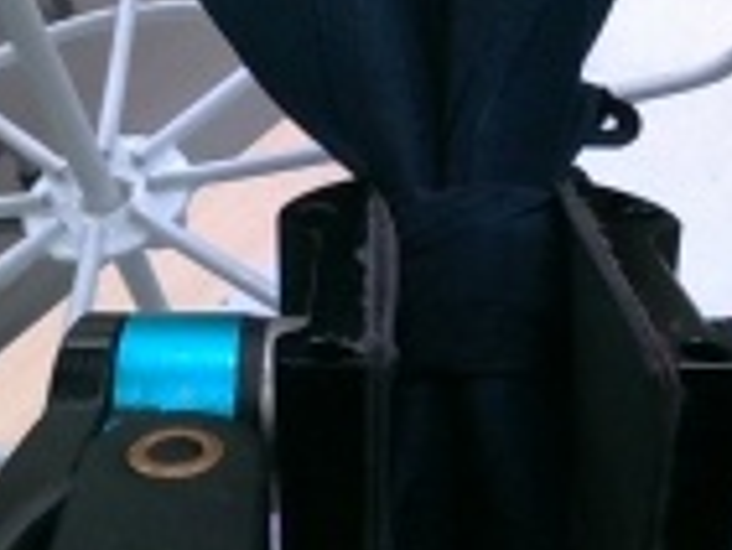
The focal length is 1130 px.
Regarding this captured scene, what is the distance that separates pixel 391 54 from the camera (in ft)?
0.290

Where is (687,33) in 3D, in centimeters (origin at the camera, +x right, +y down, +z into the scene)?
(14.6, -11.0, 50.7)

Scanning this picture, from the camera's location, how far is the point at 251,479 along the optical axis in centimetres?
6.9

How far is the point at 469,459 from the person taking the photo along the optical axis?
0.297 feet

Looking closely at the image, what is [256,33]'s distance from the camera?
0.295ft

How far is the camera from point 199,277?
463 mm

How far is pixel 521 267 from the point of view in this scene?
0.092 m

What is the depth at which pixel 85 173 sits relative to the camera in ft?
0.559

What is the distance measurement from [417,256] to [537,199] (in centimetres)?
1.1

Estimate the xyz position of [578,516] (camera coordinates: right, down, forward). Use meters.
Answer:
(0.017, 0.019, 0.089)

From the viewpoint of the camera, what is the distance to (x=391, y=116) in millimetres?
89

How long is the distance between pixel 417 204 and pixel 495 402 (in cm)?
1.7

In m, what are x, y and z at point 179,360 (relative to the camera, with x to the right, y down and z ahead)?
(-0.015, 0.007, 0.088)

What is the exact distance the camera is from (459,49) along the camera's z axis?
89mm

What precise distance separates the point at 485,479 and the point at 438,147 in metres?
0.027
